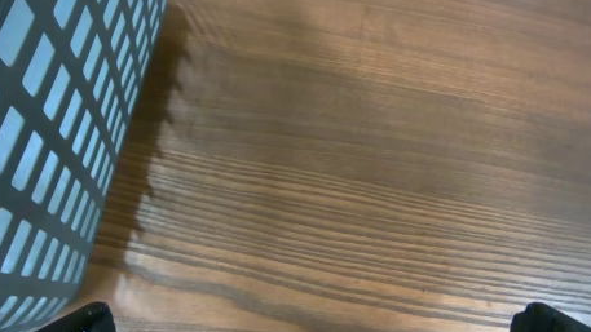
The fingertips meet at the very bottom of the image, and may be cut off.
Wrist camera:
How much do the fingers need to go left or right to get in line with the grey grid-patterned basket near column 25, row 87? 132 mm left
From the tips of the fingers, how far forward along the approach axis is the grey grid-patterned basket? 114 mm
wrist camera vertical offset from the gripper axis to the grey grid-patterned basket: 26 mm up
